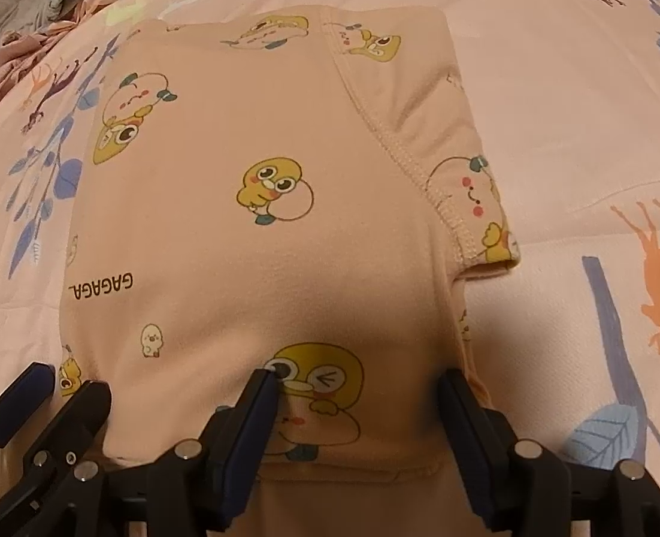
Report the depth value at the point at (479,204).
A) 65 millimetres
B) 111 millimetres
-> B
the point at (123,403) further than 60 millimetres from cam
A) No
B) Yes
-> B
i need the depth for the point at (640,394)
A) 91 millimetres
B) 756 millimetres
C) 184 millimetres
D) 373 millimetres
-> A
